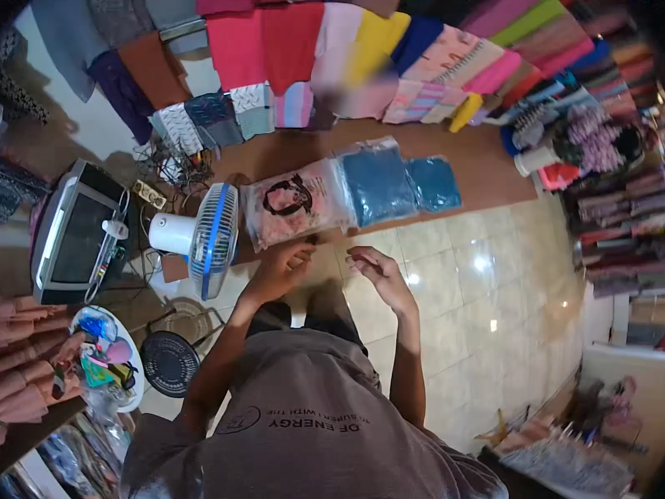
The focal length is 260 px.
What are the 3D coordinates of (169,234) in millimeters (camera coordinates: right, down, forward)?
(-426, -43, 574)

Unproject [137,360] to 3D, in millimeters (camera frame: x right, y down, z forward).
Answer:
(-734, 410, 684)

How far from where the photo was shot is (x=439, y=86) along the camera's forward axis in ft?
2.850

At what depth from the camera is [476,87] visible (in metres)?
0.839

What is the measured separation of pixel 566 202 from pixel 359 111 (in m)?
2.823

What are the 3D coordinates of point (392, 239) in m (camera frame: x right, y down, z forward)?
(0.359, -0.063, 1.496)

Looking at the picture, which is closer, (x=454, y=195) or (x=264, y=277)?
(x=264, y=277)

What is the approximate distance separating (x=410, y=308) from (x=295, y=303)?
1.457 meters

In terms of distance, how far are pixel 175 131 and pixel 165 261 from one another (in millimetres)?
529

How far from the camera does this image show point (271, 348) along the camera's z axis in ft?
1.336

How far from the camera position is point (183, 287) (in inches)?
46.46

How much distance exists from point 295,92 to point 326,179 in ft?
1.204

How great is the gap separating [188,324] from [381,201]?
119.1cm

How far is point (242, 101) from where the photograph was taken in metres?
0.719

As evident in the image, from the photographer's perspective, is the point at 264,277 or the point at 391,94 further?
the point at 391,94

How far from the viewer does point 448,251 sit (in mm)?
1578

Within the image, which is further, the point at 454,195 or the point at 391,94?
the point at 454,195

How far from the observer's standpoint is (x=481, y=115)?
1.085m

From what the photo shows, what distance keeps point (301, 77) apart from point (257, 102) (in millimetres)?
178

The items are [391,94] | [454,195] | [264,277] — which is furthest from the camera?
[454,195]

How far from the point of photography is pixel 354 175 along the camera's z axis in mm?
1021

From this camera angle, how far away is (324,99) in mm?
854

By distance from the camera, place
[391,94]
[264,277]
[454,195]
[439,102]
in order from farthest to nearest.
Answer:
[454,195] > [439,102] > [391,94] > [264,277]
